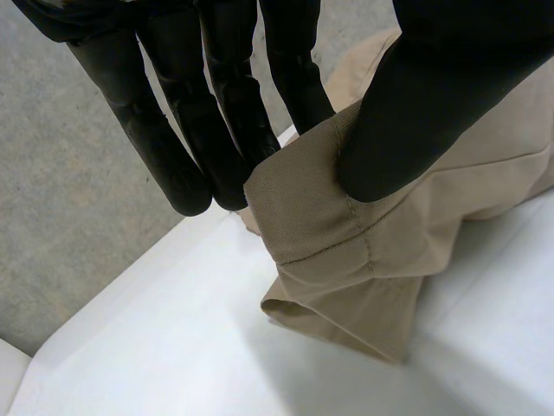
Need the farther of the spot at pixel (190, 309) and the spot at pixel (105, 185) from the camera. the spot at pixel (105, 185)
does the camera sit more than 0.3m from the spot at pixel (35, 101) yes
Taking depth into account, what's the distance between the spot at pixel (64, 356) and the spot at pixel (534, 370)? 0.562m
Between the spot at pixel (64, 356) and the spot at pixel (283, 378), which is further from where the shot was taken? the spot at pixel (64, 356)
